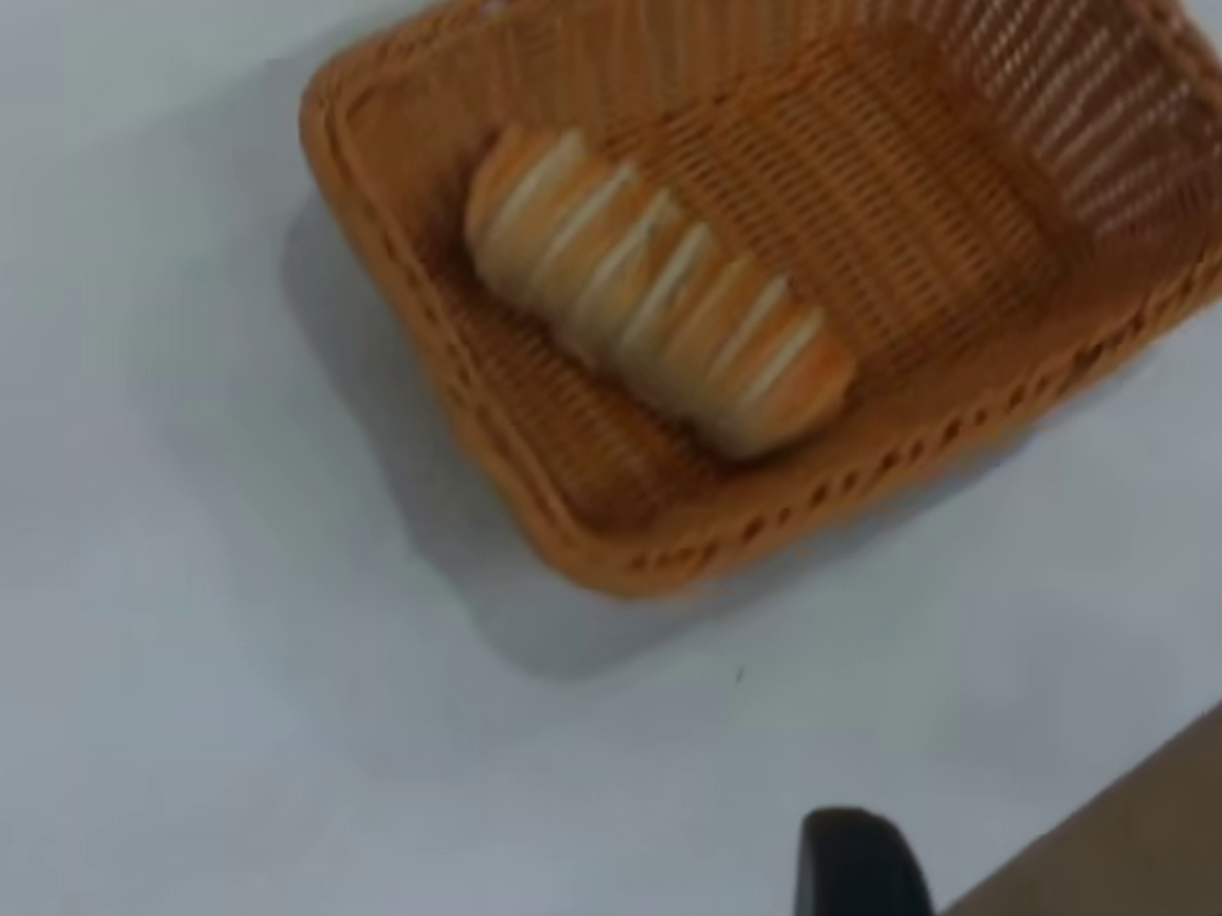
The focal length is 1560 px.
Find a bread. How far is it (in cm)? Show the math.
Location: (588, 248)
Endpoints: (479, 166), (823, 425)
Apparent size = √((823 − 479)² + (425 − 166)²) = 431 px
True size ≈ 13.4 cm
Depth = focal length × true size / apparent size = 1560 × 13.4 / 431 = 48.5 cm
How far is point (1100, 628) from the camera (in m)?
0.51
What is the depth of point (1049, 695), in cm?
50.2
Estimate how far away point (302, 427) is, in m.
0.50
